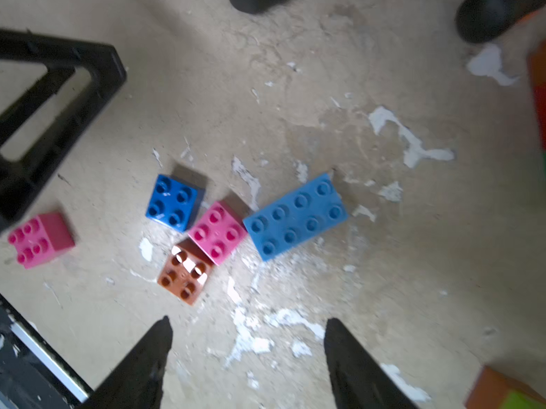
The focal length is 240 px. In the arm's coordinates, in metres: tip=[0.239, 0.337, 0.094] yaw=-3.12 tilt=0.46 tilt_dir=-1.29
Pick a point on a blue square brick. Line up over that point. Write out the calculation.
Blue square brick: at (172, 203)
Where the gripper would land: (261, 268)
Offset right in the picture ≈ -0.063 m
Offset up in the picture ≈ 0.045 m
Picture right, in the arm's axes = (cos(yaw), sin(yaw)) = (cos(-3.12), sin(-3.12)) = (-1.000, -0.022)
Picture up, in the arm's axes = (-sin(yaw), cos(yaw)) = (0.022, -1.000)
Move = offset right · picture right + offset up · picture up = -0.063 · (-1.000, -0.022) + 0.045 · (0.022, -1.000) = (0.064, -0.044) m
New position = tip + move = (0.239, 0.337) + (0.064, -0.044) = (0.303, 0.293) m
Distance to move = √(0.064² + (-0.044)²) = 0.078 m
Lined up already (within 0.02 m)? 0.078 ≥ 0.02, so no
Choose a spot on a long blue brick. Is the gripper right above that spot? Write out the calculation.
Long blue brick: at (297, 215)
Where the gripper would land: (261, 268)
Offset right in the picture ≈ 0.026 m
Offset up in the picture ≈ 0.039 m
Picture right, in the arm's axes = (cos(yaw), sin(yaw)) = (cos(-3.12), sin(-3.12)) = (-1.000, -0.022)
Picture up, in the arm's axes = (-sin(yaw), cos(yaw)) = (0.022, -1.000)
Move = offset right · picture right + offset up · picture up = 0.026 · (-1.000, -0.022) + 0.039 · (0.022, -1.000) = (-0.025, -0.040) m
New position = tip + move = (0.239, 0.337) + (-0.025, -0.040) = (0.214, 0.297) m
Distance to move = √((-0.025)² + (-0.040)²) = 0.047 m
Lined up (within 0.02 m)? 0.047 ≥ 0.02, so no
